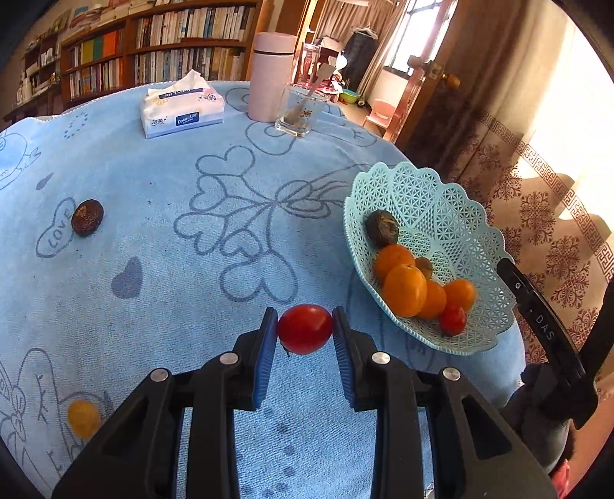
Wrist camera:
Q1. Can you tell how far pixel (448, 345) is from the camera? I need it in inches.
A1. 6.0in.

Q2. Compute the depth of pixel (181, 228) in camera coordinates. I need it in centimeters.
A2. 18.9cm.

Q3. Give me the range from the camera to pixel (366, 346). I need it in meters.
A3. 0.088m.

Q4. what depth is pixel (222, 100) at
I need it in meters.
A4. 0.288m.

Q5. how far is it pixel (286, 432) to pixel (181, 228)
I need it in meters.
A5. 0.182m.

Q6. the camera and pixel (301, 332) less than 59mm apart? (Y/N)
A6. N.

